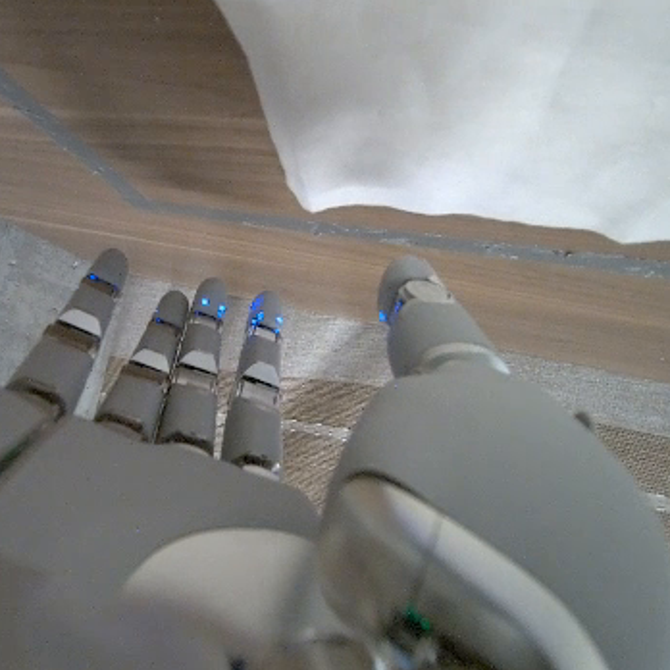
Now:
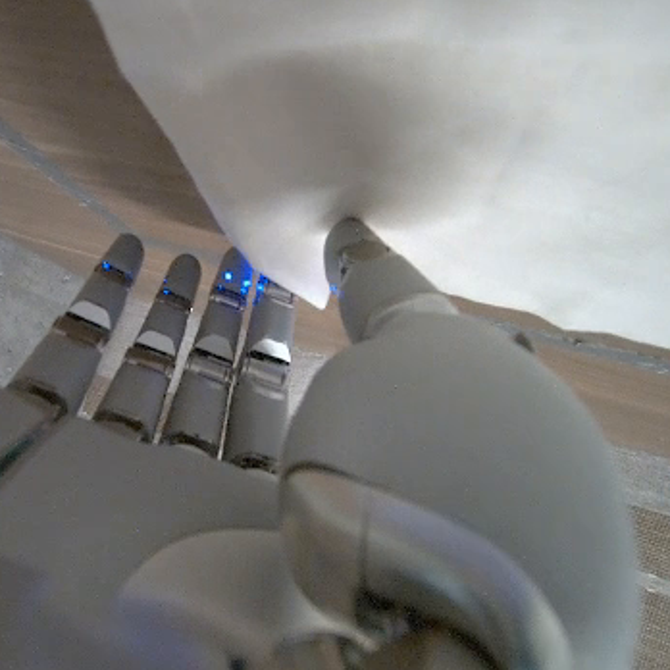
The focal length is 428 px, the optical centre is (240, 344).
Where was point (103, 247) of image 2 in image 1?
[110, 225]
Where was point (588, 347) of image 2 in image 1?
[579, 257]
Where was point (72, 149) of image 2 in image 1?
[88, 111]
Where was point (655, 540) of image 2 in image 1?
[662, 462]
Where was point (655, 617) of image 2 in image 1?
[664, 534]
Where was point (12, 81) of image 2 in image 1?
[35, 45]
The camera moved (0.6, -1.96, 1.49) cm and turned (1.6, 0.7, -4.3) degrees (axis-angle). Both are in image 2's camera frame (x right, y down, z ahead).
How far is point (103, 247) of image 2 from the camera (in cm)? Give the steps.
In image 1: (110, 225)
Lens distortion: small, but non-square pixels can throw off triangulation
Depth by eye ≈ 31.5 cm
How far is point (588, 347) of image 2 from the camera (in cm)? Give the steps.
In image 1: (579, 257)
Lens distortion: small, but non-square pixels can throw off triangulation
Depth by eye ≈ 18.1 cm
